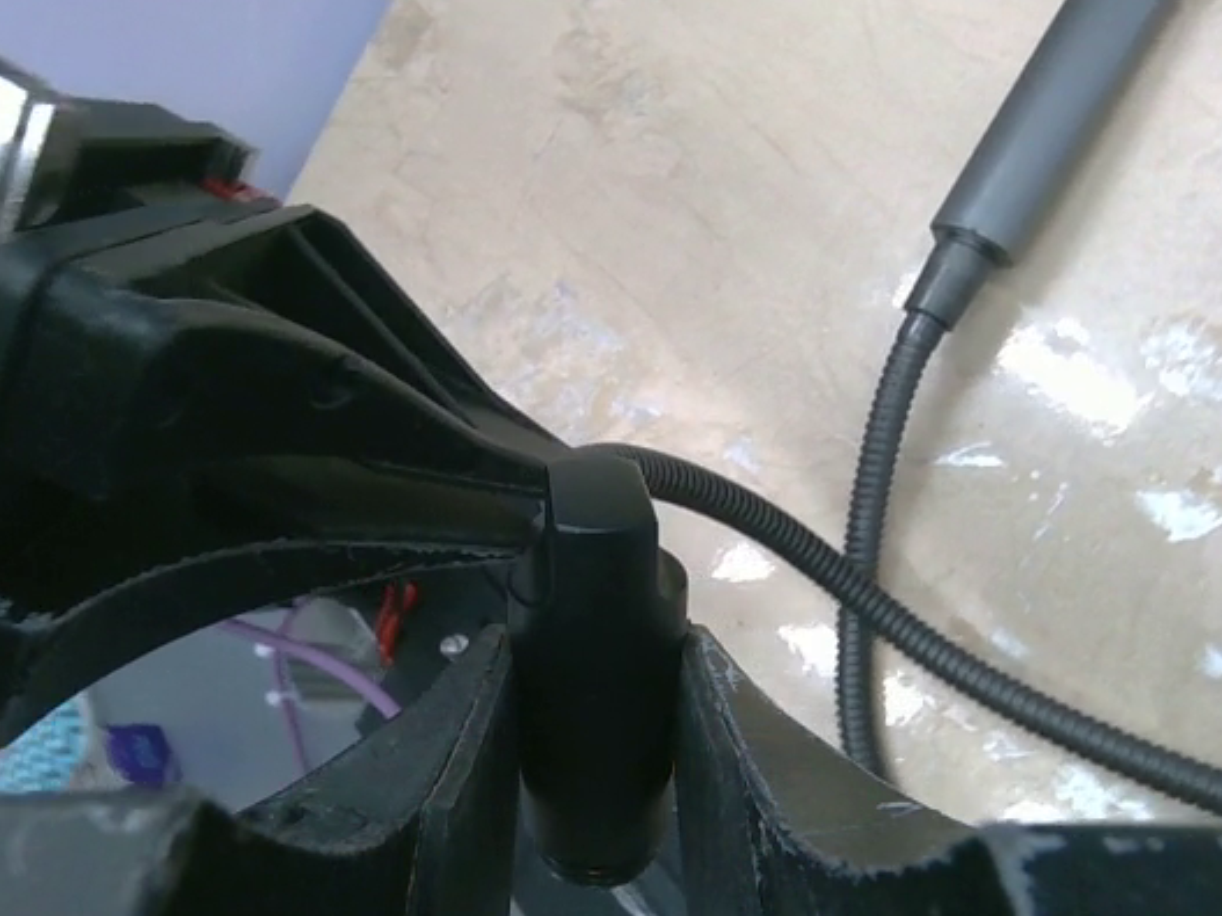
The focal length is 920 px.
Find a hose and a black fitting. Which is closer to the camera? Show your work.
Hose: at (1137, 764), depth ≈ 27.8 cm
Black fitting: at (597, 615), depth ≈ 11.7 cm
Depths: 11.7 < 27.8
Closer: black fitting
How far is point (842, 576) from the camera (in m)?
0.314
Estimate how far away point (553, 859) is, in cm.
13.6
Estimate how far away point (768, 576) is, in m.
0.370
